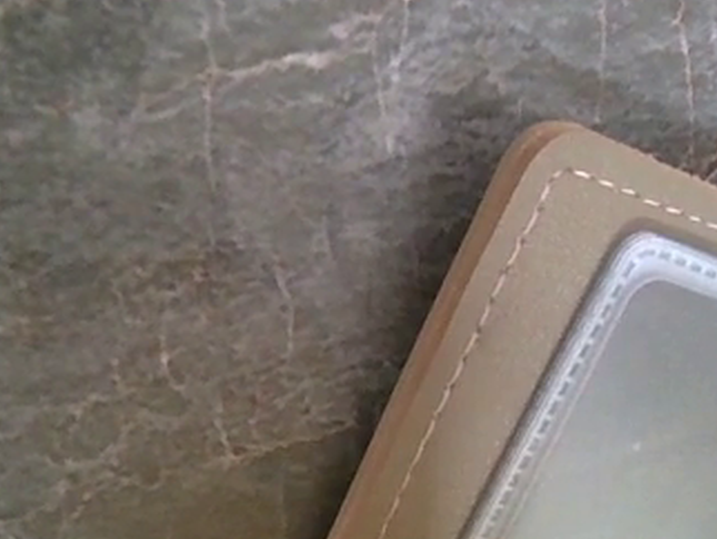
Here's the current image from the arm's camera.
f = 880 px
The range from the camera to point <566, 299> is 82 mm.
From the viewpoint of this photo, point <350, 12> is 72 mm away.
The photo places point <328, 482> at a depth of 85 mm.
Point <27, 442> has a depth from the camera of 72 mm.
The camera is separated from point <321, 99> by 73 mm.
